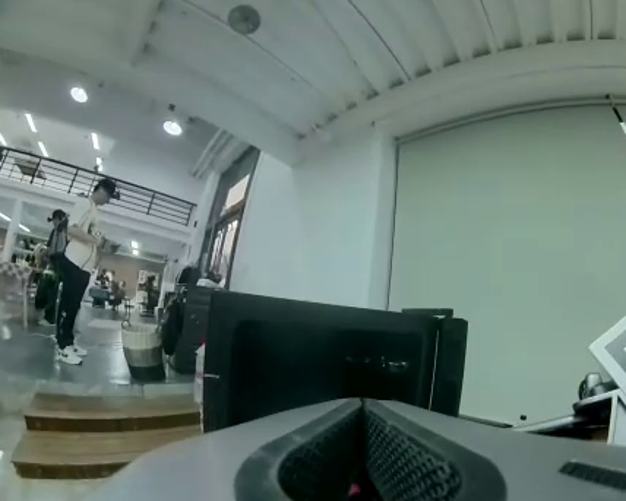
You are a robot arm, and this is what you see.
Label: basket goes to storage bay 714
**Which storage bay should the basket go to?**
Storage bay 714

**I need to know which of the point at (351,333) and the point at (287,270) is farther from the camera. Tell me briefly.**
The point at (287,270) is deeper.

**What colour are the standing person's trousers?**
The trousers are black.

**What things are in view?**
People, wooden steps, a basket, a railing, ceiling lights and a large black box-like object.

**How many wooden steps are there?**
There are two wooden steps.

**From the camera's point of view, which is nearer: the point at (212,360) or the point at (536,194)? Tell me briefly.**
The point at (212,360) is closer.

